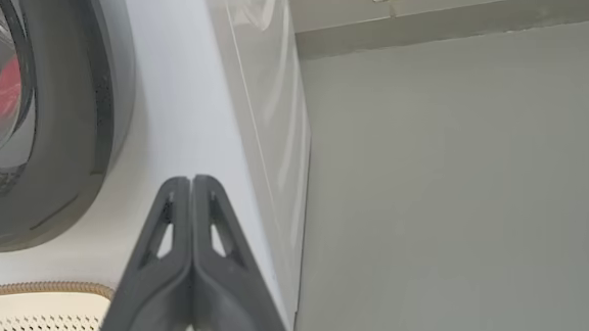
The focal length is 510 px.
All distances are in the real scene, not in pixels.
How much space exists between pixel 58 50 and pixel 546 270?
0.581 meters

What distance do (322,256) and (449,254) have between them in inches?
5.95

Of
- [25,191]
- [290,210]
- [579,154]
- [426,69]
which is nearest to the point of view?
[25,191]

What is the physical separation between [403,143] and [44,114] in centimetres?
62.9

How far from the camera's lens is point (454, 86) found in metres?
0.982

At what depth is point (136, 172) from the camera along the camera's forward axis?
45.0cm

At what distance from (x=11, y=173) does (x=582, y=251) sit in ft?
2.063

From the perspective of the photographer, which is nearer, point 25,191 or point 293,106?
point 25,191

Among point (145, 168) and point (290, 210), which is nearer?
point (145, 168)

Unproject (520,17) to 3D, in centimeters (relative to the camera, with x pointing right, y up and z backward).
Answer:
(43.9, 29.5, -108.3)

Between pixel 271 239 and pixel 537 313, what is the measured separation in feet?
0.981

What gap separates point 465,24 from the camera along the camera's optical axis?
3.595ft

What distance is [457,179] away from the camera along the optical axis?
791 millimetres

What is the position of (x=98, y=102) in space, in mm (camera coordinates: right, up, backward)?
(-142, 45, -347)

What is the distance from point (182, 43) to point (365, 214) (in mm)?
459

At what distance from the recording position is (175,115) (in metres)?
0.409

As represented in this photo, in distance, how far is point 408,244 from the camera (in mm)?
707

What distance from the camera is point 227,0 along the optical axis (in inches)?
15.66

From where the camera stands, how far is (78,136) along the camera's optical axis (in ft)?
1.200

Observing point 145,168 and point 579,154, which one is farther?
point 579,154

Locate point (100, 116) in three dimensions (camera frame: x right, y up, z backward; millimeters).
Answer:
(-143, 35, -355)

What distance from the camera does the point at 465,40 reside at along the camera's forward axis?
1.103 meters

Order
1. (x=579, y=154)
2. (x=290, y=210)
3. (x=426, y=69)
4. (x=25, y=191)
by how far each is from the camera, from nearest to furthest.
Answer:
(x=25, y=191)
(x=290, y=210)
(x=579, y=154)
(x=426, y=69)
